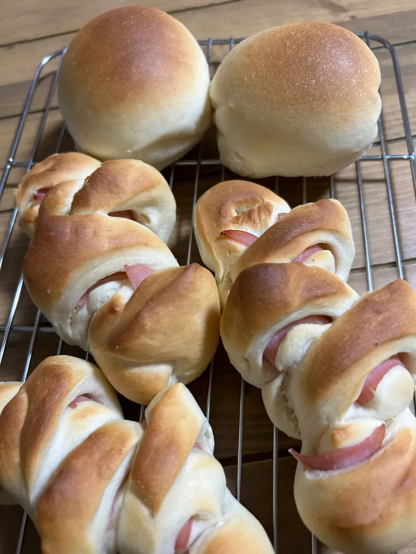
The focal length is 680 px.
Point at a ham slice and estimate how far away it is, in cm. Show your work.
Pixel: (344, 453)
Edge pixels: (305, 465), (382, 441)
Size in pixels = sqrt((382 - 305)**2 + (465 - 441)**2) = 81 px
Physical size ~ 3.1 cm
Depth = focal length * physical size / size in pixels = 680 * 3.1 / 81 = 26.0 cm
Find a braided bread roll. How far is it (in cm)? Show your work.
Pixel: (124, 301)
Edge pixels: (37, 229), (206, 365)
Size in pixels = sqrt((206 - 37)**2 + (365 - 229)**2) = 217 px
Physical size ~ 9.6 cm
Depth = focal length * physical size / size in pixels = 680 * 9.6 / 217 = 30.1 cm
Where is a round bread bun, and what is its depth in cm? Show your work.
Pixel: (296, 101)
Edge pixels: (218, 136), (378, 65)
Size in pixels = sqrt((378 - 218)**2 + (136 - 65)**2) = 175 px
Physical size ~ 8.8 cm
Depth = focal length * physical size / size in pixels = 680 * 8.8 / 175 = 34.2 cm
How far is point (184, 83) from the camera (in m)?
0.354
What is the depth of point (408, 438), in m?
0.263
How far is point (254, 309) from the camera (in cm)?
27.6
